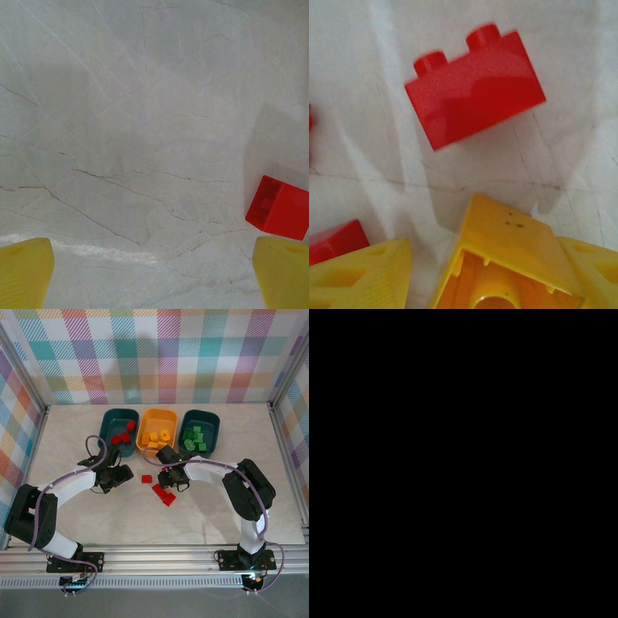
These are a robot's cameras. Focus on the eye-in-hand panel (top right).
Query: Give me the depth of the yellow-orange brick at (508, 247). Give it in meters.
Result: about 0.068 meters
Query: How much lateral travel brings the tool tip in line with the yellow-orange brick at (508, 247)? Give it in meters.
Result: right by 0.007 meters
Query: the two-stud red brick at (474, 87) relative to the jaws, all three axes please
Give it in meters.
Result: left by 0.002 meters, up by 0.060 meters and back by 0.003 meters
